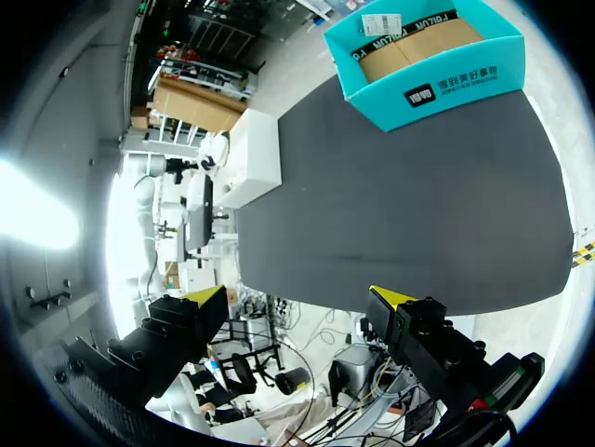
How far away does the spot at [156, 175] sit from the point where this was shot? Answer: approx. 65.5 cm
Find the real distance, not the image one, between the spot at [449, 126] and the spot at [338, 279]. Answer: approx. 45.0 cm
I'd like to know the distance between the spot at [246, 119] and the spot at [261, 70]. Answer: approx. 335.2 cm
